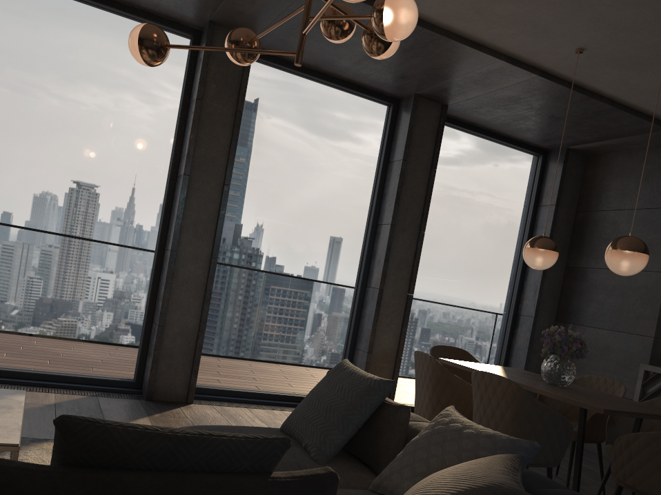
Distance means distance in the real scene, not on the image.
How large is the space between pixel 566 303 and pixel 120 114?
4736mm

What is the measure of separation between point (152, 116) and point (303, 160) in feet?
4.38

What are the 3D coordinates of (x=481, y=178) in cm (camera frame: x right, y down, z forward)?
(156, -71, 642)

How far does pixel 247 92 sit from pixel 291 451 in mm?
3546

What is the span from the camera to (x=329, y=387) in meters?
2.87

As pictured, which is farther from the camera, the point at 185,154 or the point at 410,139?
the point at 410,139

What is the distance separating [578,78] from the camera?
4843mm

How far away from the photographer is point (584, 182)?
6622mm

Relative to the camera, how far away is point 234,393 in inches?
208

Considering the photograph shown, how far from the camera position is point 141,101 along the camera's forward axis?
4.99 metres

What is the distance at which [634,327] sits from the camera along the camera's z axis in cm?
567

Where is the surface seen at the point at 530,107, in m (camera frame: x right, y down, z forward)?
(1.76, -1.23, 5.52)

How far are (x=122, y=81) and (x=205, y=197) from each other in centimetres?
109

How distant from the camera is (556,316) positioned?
6.55 meters

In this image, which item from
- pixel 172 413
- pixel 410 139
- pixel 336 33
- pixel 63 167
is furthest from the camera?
pixel 410 139

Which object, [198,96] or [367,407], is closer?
[367,407]

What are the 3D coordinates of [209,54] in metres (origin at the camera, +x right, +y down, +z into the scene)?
(-0.94, -1.49, 4.91)

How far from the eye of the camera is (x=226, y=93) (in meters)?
5.00

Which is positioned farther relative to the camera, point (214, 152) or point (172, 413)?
point (214, 152)

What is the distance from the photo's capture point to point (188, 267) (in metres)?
4.88

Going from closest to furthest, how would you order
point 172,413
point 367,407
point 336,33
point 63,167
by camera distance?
1. point 367,407
2. point 336,33
3. point 172,413
4. point 63,167

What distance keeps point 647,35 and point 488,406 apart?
8.49 ft

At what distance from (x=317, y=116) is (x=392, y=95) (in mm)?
784
